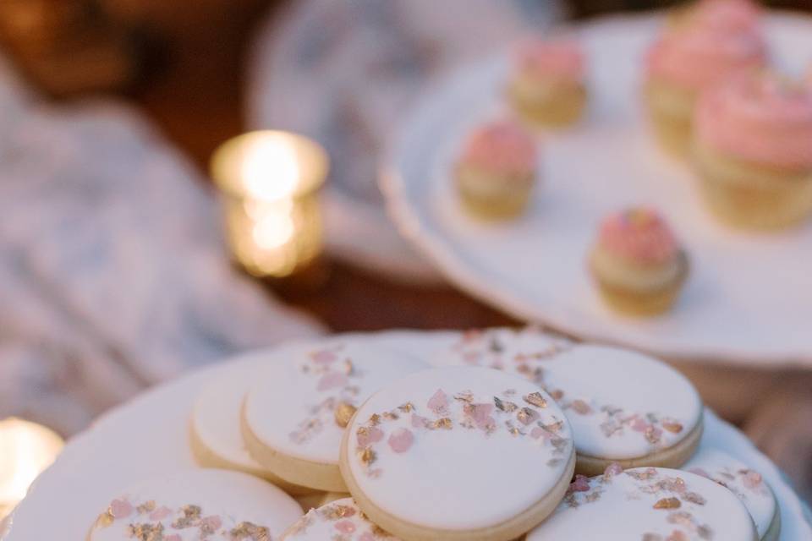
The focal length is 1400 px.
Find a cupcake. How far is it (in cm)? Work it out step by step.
Pixel: (692, 75)
Edge pixels: (651, 119), (732, 33)
Apparent size = √((732 - 651)² + (119 - 33)²) = 118 px
Real size ≈ 5.3 cm
Depth = focal length · real size / apparent size = 1400 · 5.3 / 118 = 62.9 cm
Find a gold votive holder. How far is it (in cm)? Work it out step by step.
Pixel: (272, 199)
Edge pixels: (264, 132), (281, 277)
Apparent size = √((281 - 264)² + (277 - 132)²) = 146 px
Real size ≈ 7.4 cm
Depth = focal length · real size / apparent size = 1400 · 7.4 / 146 = 71.0 cm
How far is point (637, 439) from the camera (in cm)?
41.5
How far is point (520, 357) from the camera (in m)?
0.439
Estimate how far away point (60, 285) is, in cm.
68.7
